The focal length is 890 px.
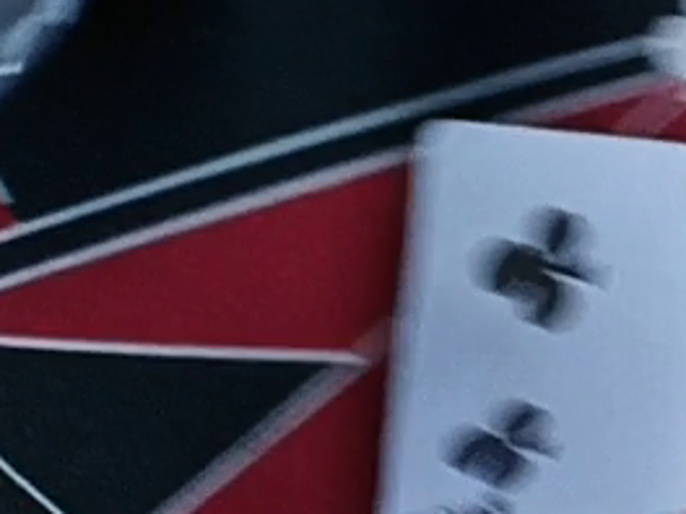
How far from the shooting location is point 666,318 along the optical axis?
4.65 inches

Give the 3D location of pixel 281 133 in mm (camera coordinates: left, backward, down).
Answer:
(7, -98, -14)

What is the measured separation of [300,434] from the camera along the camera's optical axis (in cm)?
11.2

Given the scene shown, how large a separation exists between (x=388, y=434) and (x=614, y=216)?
0.041 metres

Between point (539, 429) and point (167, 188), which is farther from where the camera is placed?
point (539, 429)

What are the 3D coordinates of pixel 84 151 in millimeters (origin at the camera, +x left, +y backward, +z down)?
(28, -94, -11)

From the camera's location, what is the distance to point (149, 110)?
94 millimetres

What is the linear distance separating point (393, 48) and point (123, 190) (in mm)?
34

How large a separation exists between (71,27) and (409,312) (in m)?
0.052

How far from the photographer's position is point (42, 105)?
0.299 ft

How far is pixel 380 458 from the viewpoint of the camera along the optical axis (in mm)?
116

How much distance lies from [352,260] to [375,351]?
0.013 metres

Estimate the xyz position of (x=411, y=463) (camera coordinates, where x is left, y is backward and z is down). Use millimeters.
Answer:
(-9, -115, 27)

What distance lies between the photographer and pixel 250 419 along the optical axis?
109 mm

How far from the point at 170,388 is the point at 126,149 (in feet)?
0.095

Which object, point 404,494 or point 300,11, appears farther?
point 404,494

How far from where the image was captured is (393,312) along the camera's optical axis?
10.9 cm

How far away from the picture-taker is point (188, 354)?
104 mm

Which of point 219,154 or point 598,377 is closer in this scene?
point 219,154

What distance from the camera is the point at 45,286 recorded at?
98 millimetres

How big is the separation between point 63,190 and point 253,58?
0.025 meters
